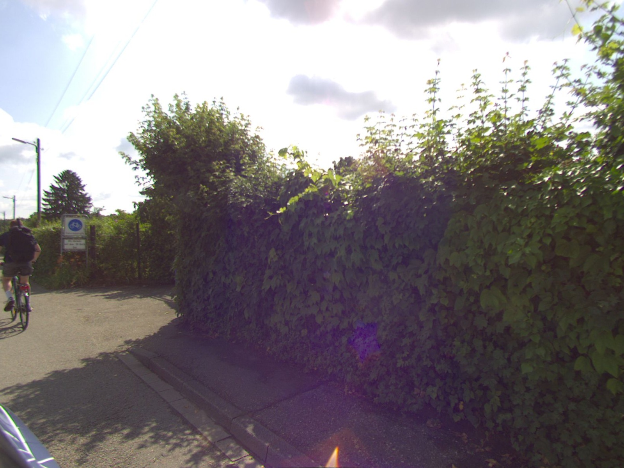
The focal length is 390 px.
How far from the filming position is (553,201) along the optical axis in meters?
2.07

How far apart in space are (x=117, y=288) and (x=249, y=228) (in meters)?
8.44

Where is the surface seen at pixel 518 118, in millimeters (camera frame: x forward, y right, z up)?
(2667, 1437, 782)

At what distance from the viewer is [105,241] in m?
12.6

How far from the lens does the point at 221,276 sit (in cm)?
532

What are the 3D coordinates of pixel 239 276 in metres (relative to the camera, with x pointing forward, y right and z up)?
(5.01, -0.93, -0.53)

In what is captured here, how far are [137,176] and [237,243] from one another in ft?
6.97

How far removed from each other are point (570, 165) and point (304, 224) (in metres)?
2.37

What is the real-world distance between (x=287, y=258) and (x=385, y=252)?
1.26 m

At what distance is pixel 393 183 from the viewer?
113 inches

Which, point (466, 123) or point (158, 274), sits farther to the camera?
point (158, 274)

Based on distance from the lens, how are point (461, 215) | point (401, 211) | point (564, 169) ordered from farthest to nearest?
point (401, 211), point (461, 215), point (564, 169)

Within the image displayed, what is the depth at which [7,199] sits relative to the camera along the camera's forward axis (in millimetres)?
53556

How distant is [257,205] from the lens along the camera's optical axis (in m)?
4.45

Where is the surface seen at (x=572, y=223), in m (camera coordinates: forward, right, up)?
(1.97, 1.34, 0.05)

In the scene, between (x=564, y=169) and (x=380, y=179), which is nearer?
(x=564, y=169)

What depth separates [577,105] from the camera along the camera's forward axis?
218cm

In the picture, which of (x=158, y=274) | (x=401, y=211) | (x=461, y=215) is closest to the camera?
(x=461, y=215)

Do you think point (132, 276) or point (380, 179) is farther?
point (132, 276)

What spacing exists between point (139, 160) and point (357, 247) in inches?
152

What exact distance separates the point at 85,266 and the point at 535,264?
43.8 ft

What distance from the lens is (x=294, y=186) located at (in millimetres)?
4139

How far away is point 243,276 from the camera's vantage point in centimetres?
491
